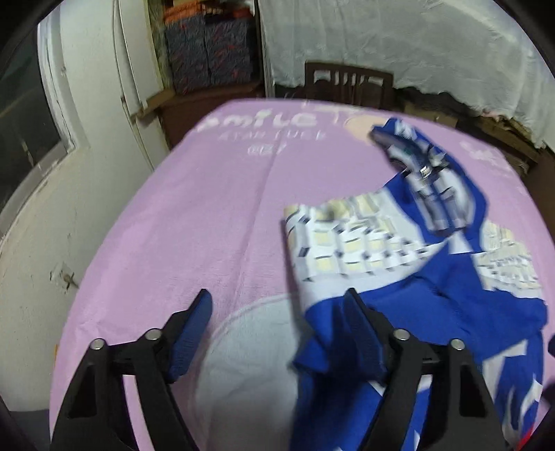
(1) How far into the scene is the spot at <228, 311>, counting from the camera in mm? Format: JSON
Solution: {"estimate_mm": 158}
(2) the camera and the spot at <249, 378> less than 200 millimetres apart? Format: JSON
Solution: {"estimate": true}
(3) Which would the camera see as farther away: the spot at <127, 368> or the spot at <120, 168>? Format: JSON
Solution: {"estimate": "spot at <120, 168>"}
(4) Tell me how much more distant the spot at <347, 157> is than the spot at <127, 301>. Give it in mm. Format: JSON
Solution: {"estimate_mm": 133}
